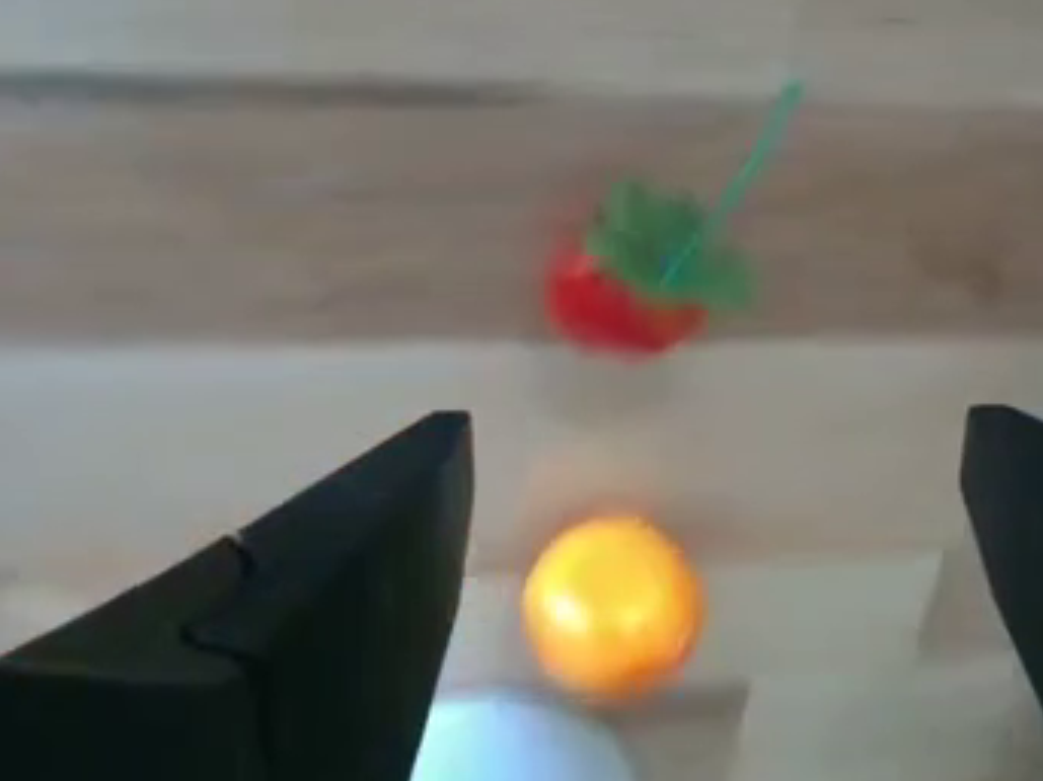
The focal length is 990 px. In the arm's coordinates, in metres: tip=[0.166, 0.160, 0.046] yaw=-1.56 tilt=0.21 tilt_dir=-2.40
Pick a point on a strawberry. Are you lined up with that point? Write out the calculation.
Strawberry: at (646, 275)
Where the gripper would land: (653, 197)
Offset right in the picture ≈ -0.002 m
Offset up in the picture ≈ -0.013 m
Picture right, in the arm's axes = (cos(yaw), sin(yaw)) = (cos(-1.56), sin(-1.56)) = (0.011, -1.000)
Picture up, in the arm's axes = (-sin(yaw), cos(yaw)) = (1.000, 0.011)
Move = offset right × picture right + offset up × picture up = -0.002 × (0.011, -1.000) + (-0.013) × (1.000, 0.011) = (-0.013, 0.002) m
New position = tip + move = (0.166, 0.160) + (-0.013, 0.002) = (0.153, 0.162) m
Length of the move = √((-0.013)² + 0.002²) = 0.013 m
Lined up (within 0.02 m)? 0.013 < 0.02, so yes
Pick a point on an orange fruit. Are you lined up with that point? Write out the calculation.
Orange fruit: at (612, 594)
Where the gripper would land: (653, 197)
Offset right in the picture ≈ -0.011 m
Offset up in the picture ≈ -0.063 m
Picture right, in the arm's axes = (cos(yaw), sin(yaw)) = (cos(-1.56), sin(-1.56)) = (0.011, -1.000)
Picture up, in the arm's axes = (-sin(yaw), cos(yaw)) = (1.000, 0.011)
Move = offset right × picture right + offset up × picture up = -0.011 × (0.011, -1.000) + (-0.063) × (1.000, 0.011) = (-0.063, 0.010) m
New position = tip + move = (0.166, 0.160) + (-0.063, 0.010) = (0.103, 0.170) m
Length of the move = √((-0.063)² + 0.010²) = 0.064 m
Lined up (within 0.02 m)? 0.064 ≥ 0.02, so no
